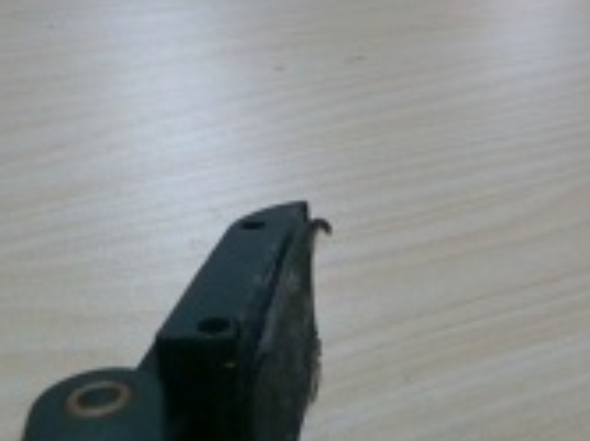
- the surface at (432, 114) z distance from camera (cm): 28.8
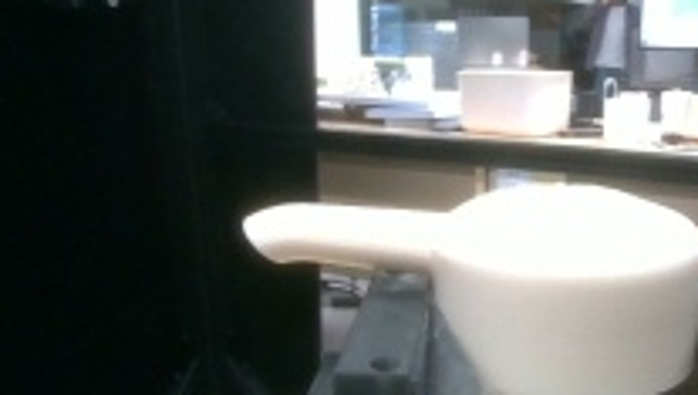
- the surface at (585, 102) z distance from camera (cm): 173.0
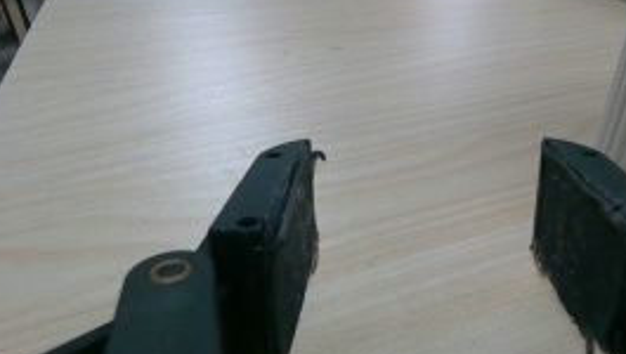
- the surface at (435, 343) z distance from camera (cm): 15.4
